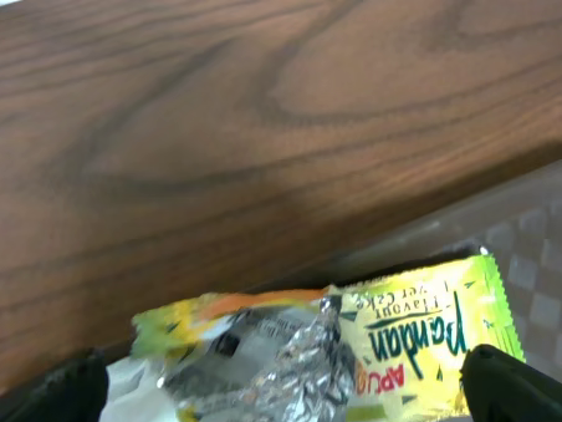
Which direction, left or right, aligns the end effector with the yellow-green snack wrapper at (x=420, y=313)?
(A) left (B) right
(B)
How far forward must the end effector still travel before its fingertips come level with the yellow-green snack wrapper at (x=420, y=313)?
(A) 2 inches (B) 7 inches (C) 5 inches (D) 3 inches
(A)
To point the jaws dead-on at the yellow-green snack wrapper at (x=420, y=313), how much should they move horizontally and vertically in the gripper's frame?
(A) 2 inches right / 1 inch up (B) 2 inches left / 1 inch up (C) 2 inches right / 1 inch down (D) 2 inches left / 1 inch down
(C)
